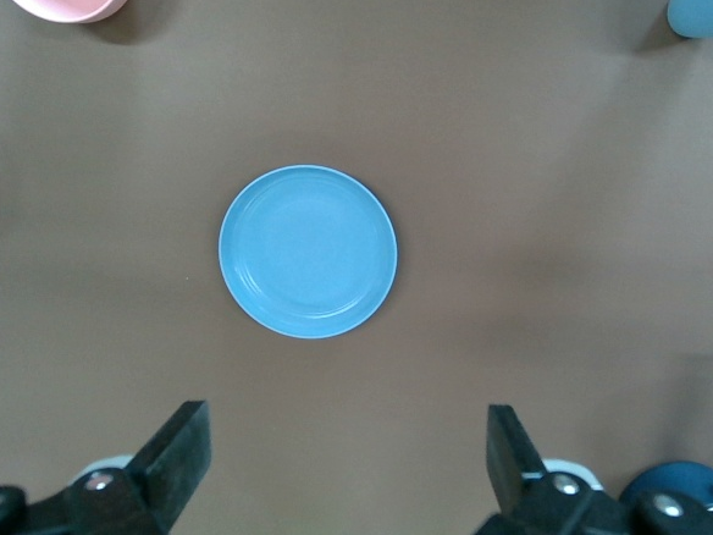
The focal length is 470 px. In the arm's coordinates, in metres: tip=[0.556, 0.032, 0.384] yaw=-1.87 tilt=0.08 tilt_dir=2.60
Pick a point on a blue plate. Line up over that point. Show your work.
Blue plate: at (305, 244)
Spot straight below the gripper: (376, 233)
Error right in the image ≈ -0.082 m
Error up in the image ≈ -0.014 m
Image right, in the arm's axes = (cos(yaw), sin(yaw)) = (cos(-1.87), sin(-1.87)) = (-0.295, -0.956)
Image up, in the arm's axes = (-sin(yaw), cos(yaw)) = (0.956, -0.295)
Move = error right * image right + error up * image up = -0.082 * (-0.295, -0.956) + (-0.014) * (0.956, -0.295) = (0.011, 0.083) m
Goal = tip + move = (0.556, 0.032) + (0.011, 0.083) = (0.567, 0.115) m
Length of the move = sqrt(0.011^2 + 0.083^2) = 0.084 m
Lined up to begin with (within 0.02 m)? 0.084 >= 0.02, so no
